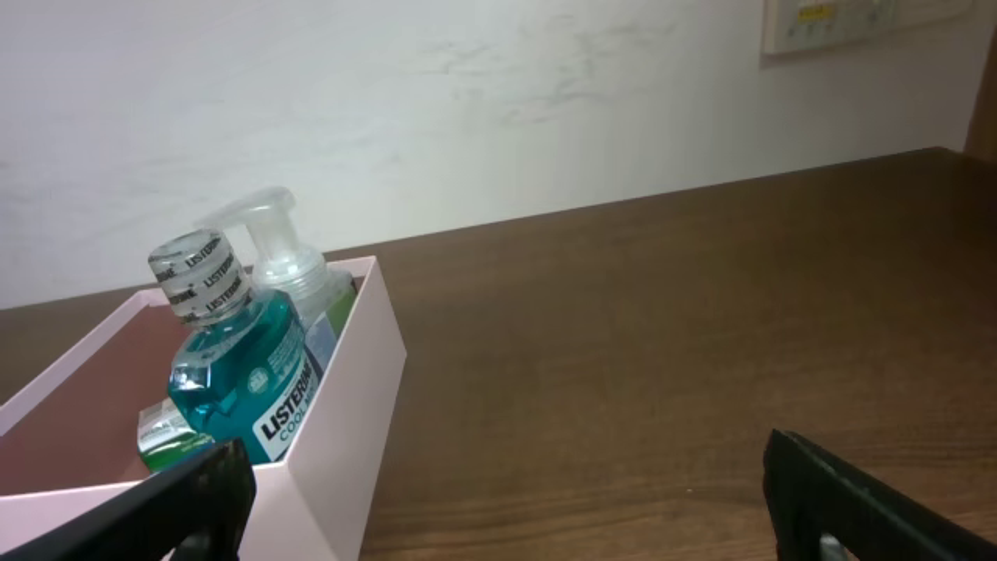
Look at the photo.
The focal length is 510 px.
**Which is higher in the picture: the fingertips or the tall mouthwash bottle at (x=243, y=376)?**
the tall mouthwash bottle at (x=243, y=376)

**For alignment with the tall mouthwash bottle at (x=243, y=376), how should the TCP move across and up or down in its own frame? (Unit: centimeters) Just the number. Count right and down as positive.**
(-11.1, 6.0)

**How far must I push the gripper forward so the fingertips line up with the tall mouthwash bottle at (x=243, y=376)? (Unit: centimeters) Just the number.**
11.1

